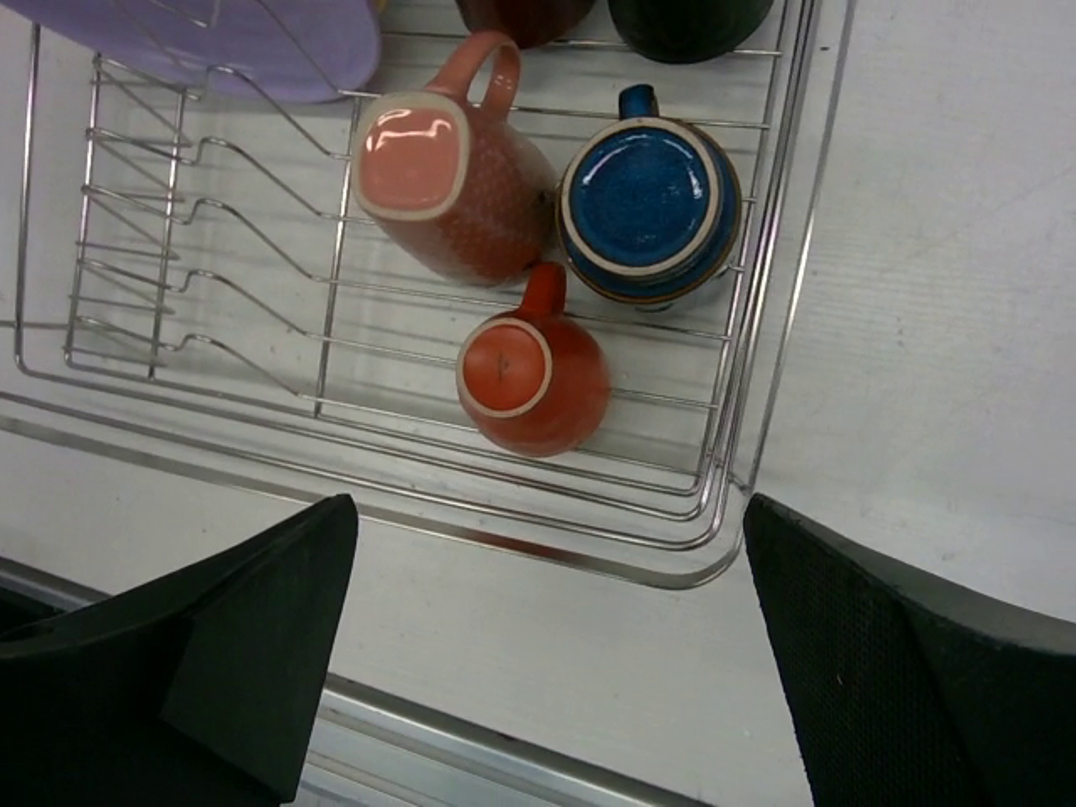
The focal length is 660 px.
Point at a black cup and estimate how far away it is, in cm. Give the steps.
Location: (678, 32)
Edges: (619, 31), (754, 31)
Apparent size = 754 - 619 = 135 px
Physical size: about 5.4 cm
Depth = focal length * physical size / apparent size = 660 * 5.4 / 135 = 26.4 cm
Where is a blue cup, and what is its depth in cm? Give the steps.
Location: (651, 200)
Edges: (585, 283), (710, 138)
Apparent size = sqrt((710 - 585)^2 + (283 - 138)^2) = 191 px
Physical size: about 6.1 cm
Depth = focal length * physical size / apparent size = 660 * 6.1 / 191 = 21.1 cm
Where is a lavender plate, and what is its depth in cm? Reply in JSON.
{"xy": [300, 49], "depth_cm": 28.9}
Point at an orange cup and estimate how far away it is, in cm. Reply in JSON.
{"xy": [532, 377], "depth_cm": 24.7}
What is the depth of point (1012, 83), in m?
0.270
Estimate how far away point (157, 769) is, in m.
0.077
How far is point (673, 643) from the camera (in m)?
0.324
